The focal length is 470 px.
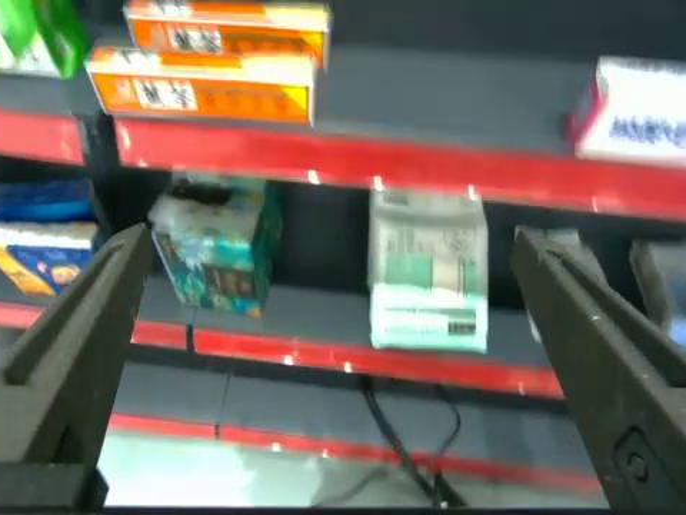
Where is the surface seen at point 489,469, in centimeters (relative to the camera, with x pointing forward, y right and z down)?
(102.1, 30.7, 44.8)

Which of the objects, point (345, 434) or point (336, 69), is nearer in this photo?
point (336, 69)

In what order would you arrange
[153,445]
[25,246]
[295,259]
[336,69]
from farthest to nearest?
[153,445] > [295,259] > [25,246] > [336,69]

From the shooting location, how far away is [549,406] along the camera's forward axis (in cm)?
107.1

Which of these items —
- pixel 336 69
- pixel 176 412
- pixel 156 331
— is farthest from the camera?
pixel 176 412

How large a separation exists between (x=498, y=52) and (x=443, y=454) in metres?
0.802

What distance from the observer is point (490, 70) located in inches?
18.50

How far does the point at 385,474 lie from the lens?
114.3cm

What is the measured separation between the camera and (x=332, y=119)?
403mm

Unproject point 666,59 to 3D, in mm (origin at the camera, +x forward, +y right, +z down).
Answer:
(500, 318, -195)

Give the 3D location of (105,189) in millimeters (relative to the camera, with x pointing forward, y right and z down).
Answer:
(750, -393, -113)

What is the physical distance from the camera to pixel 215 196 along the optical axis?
60.2 centimetres

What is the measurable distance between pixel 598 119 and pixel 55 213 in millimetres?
646

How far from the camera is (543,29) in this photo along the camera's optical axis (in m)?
0.520

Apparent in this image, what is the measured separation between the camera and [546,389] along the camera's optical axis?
2.443 ft

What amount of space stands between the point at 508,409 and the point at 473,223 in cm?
52.1

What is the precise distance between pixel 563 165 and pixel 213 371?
32.98 inches

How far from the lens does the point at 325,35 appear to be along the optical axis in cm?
42.4

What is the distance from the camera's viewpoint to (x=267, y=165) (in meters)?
0.402

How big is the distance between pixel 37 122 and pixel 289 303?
1.432ft

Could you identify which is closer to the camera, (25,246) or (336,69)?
(336,69)

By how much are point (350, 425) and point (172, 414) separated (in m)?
0.380

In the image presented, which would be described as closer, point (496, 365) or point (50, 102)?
point (50, 102)
